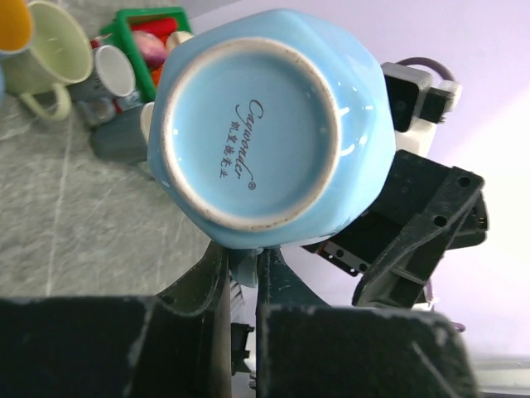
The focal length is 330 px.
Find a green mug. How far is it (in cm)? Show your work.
Pixel: (58, 60)
Edge pixels: (26, 104), (71, 15)
Size in the image = √((71 − 26)² + (104 − 15)²) = 100 px
Physical size ≈ 12.0 cm
Distance from the camera = focal length × physical size ÷ size in the image = 330 × 12.0 ÷ 100 = 39.6 cm
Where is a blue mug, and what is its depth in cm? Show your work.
Pixel: (273, 144)
Edge pixels: (148, 153), (389, 108)
Size in the image = √((389 − 148)² + (153 − 108)²) = 245 px
Physical size ≈ 7.0 cm
Distance from the camera = focal length × physical size ÷ size in the image = 330 × 7.0 ÷ 245 = 9.4 cm
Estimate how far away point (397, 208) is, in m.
0.229
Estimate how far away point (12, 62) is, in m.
0.342
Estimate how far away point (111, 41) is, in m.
0.518
